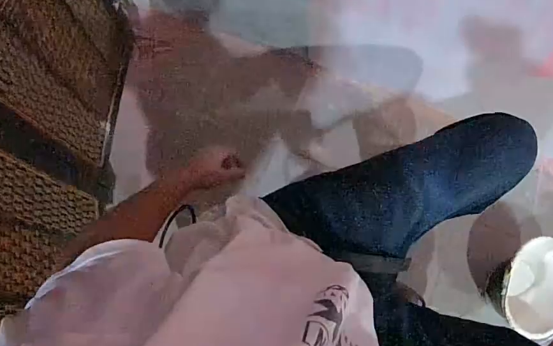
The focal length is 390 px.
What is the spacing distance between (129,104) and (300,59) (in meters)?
0.606

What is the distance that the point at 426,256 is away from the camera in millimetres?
1118

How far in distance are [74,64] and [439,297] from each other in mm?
1223

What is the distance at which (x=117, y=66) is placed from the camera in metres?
1.144

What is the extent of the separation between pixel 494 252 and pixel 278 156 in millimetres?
792

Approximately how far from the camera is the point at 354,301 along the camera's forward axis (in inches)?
14.32

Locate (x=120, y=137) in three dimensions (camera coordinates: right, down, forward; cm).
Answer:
(-54.0, -11.1, 127.4)

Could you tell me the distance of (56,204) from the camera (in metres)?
0.842

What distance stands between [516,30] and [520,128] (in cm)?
40.1

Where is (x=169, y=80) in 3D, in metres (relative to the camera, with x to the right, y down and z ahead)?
(-0.370, -0.311, 1.285)

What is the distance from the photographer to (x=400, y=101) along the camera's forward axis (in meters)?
1.224

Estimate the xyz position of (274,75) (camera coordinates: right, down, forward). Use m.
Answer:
(-0.007, -0.320, 1.259)

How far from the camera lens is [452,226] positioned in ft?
3.703

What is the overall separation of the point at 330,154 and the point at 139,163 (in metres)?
0.648

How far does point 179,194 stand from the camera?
4.349 ft

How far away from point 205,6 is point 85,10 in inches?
17.80

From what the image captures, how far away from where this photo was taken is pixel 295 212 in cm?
55.3

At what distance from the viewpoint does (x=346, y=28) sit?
41.84 inches
